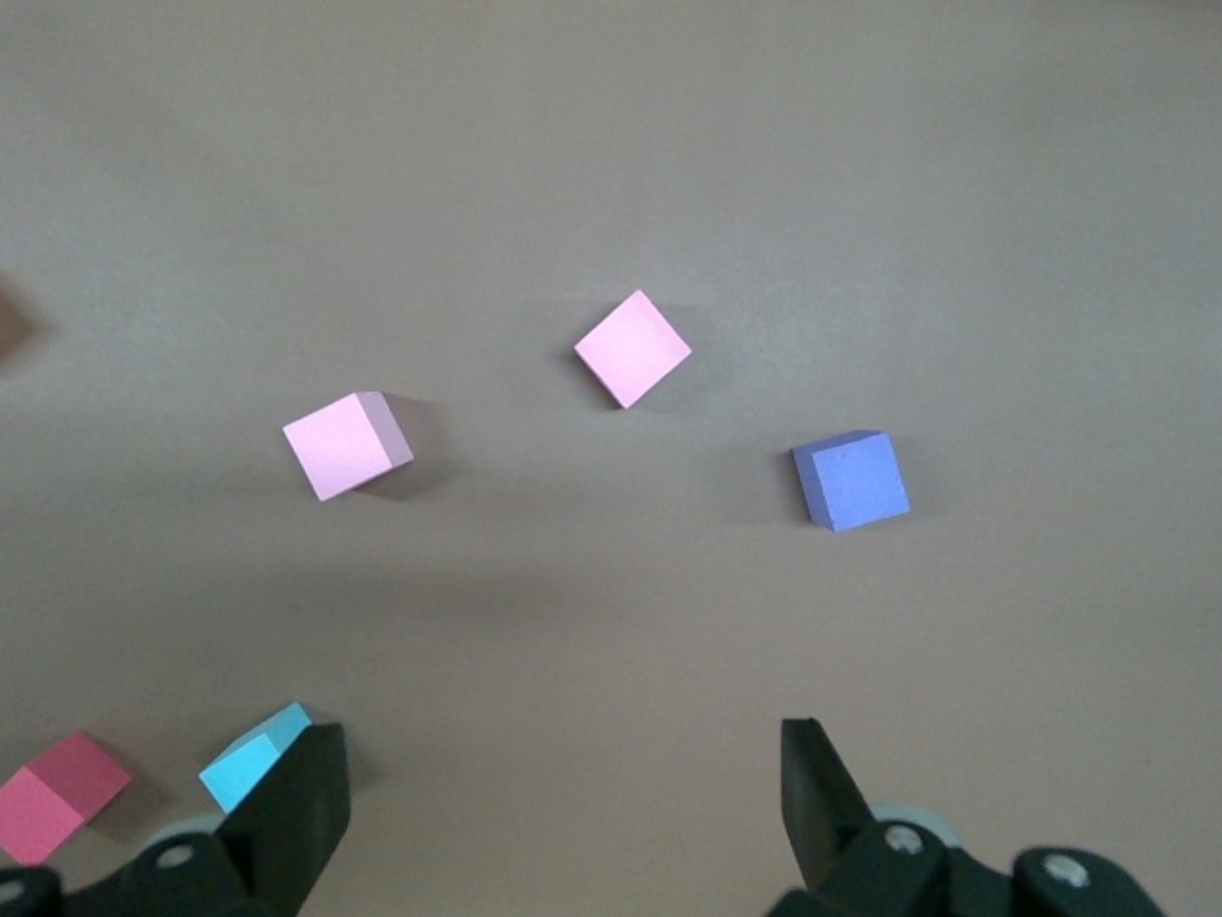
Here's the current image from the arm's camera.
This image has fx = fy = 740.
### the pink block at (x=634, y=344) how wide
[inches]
2.4 in.

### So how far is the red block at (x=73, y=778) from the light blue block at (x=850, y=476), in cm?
63.5 cm.

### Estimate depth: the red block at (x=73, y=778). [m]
0.567 m.

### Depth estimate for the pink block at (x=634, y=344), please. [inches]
20.7 in.

